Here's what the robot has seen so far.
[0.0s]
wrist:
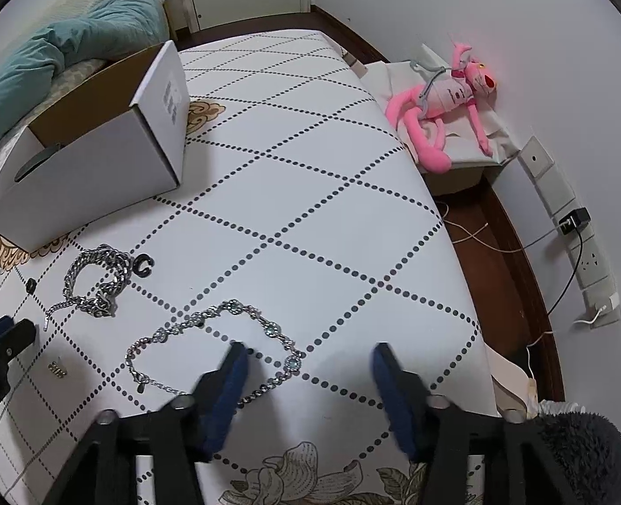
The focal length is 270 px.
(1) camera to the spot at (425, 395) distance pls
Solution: About 0.075 m
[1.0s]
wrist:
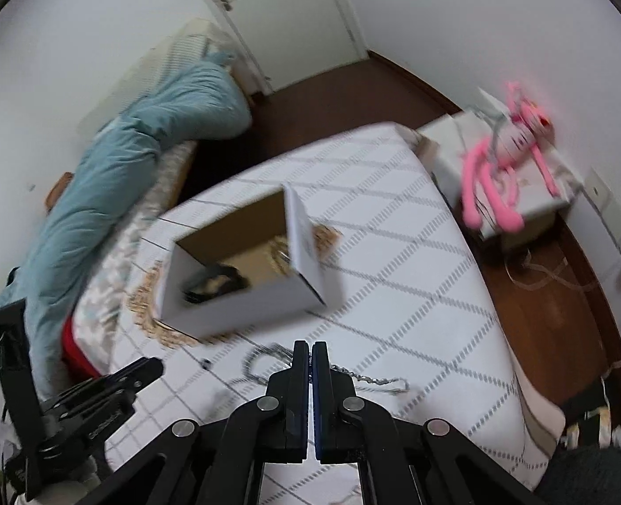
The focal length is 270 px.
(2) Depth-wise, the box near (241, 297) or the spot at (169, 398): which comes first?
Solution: The box near (241, 297)
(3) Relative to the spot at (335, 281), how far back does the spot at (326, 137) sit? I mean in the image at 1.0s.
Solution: About 0.998 m
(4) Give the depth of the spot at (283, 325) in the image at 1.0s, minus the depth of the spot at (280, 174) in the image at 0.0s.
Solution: 0.117 m
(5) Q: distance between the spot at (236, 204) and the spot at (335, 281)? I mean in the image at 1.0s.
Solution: About 0.243 m
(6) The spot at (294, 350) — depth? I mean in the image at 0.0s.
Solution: About 0.122 m
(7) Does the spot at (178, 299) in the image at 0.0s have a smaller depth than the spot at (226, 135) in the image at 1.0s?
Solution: Yes
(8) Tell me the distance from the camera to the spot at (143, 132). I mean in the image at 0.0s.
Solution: About 0.118 m
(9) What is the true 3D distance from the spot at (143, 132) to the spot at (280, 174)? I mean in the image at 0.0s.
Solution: About 0.089 m
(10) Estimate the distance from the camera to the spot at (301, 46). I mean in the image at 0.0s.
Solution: About 0.266 m
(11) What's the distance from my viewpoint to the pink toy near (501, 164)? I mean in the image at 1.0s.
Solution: About 0.562 m
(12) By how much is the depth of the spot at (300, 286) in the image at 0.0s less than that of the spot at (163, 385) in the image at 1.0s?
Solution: 0.162 m
